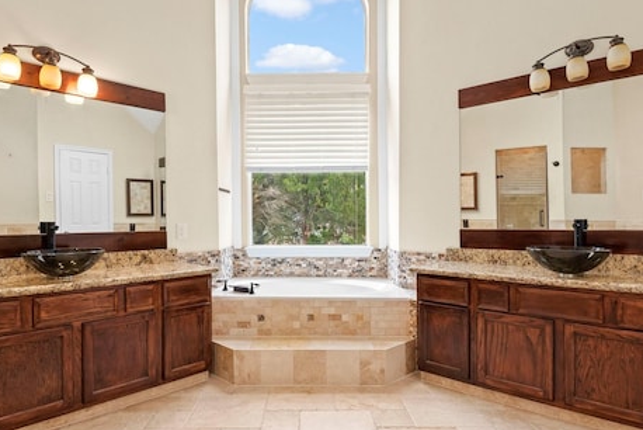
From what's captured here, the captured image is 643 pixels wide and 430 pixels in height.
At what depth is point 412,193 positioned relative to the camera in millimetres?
3693

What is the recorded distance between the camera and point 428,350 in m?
3.02

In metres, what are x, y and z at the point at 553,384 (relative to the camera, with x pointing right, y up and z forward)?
(1.40, -1.02, 2.51)

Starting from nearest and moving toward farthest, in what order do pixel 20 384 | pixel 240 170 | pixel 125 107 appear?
pixel 20 384 → pixel 125 107 → pixel 240 170

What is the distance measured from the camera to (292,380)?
292 cm

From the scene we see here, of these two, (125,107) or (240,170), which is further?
(240,170)

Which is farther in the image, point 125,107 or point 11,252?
point 125,107

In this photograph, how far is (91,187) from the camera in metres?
3.02

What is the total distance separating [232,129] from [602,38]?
3171 mm

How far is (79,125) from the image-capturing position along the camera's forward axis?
298cm

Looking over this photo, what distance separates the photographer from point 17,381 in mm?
2178

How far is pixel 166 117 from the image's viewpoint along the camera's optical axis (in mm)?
3441

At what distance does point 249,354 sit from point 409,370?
1233 millimetres

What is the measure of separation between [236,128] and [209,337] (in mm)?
2148

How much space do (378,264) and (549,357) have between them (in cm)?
190

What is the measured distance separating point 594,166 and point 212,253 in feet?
10.1

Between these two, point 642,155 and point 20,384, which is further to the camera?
point 642,155

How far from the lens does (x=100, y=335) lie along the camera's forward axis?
8.16ft

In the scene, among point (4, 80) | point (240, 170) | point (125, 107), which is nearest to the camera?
point (4, 80)

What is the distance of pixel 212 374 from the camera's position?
309 centimetres

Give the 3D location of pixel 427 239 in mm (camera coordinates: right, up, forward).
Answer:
(938, -217, 3638)

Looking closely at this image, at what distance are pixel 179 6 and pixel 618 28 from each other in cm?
341

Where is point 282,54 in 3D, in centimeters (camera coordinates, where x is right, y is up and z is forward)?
(-42, 173, 430)
